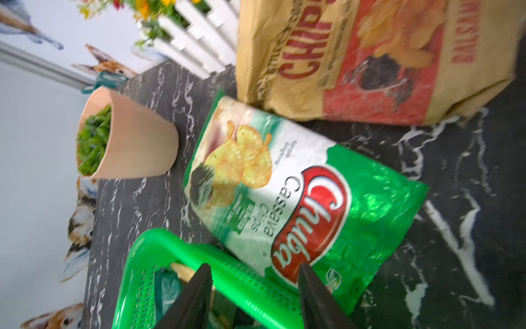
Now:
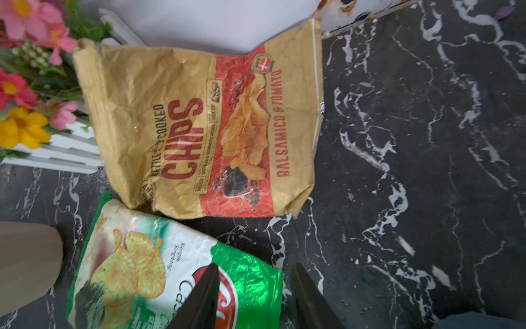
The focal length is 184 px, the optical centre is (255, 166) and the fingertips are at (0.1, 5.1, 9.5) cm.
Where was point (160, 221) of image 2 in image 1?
[273, 117]
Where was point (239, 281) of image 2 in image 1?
[357, 187]
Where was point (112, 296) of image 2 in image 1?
[219, 180]
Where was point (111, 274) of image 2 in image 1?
[220, 161]
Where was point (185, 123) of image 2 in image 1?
[316, 11]
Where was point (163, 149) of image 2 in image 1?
[285, 43]
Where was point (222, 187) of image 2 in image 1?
[357, 80]
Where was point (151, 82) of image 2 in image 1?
out of view
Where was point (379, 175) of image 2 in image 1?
out of view
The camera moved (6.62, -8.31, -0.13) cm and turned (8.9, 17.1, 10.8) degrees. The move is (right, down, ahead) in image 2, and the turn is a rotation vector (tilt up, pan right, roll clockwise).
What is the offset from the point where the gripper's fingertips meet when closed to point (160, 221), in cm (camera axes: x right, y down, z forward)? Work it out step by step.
In image 1: (273, 117)
Lens distortion: small, but non-square pixels can throw off triangulation
Estimated depth ≈ 23.6 cm
Right of the camera ≈ -12.1 cm
Down from the camera ≈ 6.5 cm
Offset = (right, down, depth) − fingertips = (-12.1, 6.5, 23.6) − (0.1, 5.1, 9.5) = (-12.2, 1.4, 14.1) cm
Is that point where the fingertips would close? no
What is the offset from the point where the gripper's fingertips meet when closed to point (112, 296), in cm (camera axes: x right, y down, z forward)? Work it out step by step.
In image 1: (219, 180)
Lens distortion: small, but non-square pixels can throw off triangulation
Estimated depth ≈ 24.1 cm
Right of the camera ≈ -18.7 cm
Down from the camera ≈ 15.8 cm
Offset = (right, down, depth) − fingertips = (-18.7, 15.8, 24.1) − (0.1, 5.1, 9.5) = (-18.8, 10.7, 14.6) cm
Is that point where the fingertips would close? no
